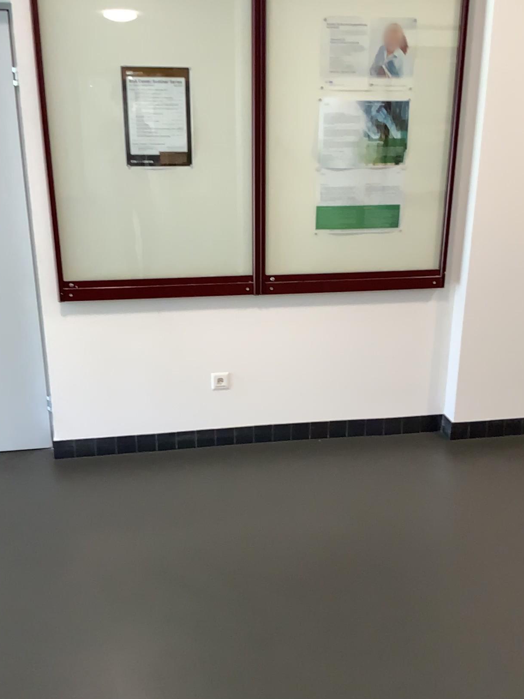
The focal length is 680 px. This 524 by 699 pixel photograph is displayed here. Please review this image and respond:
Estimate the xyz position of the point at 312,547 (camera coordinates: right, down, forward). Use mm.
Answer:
(197, 761, 2648)

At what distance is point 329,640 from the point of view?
2.17 meters

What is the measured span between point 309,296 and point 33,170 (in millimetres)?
1371

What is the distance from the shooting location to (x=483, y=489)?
10.0ft

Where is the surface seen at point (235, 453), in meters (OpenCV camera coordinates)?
(-0.13, 0.52, 3.40)

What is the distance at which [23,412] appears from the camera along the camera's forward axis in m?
3.36

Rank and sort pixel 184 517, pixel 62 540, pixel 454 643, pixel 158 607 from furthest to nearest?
pixel 184 517
pixel 62 540
pixel 158 607
pixel 454 643

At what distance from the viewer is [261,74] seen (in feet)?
9.56

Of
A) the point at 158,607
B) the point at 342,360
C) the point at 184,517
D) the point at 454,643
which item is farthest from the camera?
the point at 342,360

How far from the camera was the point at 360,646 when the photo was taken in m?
2.15

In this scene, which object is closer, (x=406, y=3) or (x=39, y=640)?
(x=39, y=640)

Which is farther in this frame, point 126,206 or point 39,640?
point 126,206

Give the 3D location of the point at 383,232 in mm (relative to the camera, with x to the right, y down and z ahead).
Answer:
(578, -558, 3228)

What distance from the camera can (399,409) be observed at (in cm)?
357

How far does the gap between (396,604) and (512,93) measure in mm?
2229

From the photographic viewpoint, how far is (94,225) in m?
3.01

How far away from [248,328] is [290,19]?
1383 mm

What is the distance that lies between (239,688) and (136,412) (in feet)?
5.26

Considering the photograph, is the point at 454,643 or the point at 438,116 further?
the point at 438,116

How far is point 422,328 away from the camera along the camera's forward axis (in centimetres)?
345

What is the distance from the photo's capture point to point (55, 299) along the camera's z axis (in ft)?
10.1

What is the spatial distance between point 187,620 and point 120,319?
4.75 ft

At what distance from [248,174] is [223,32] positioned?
59 centimetres
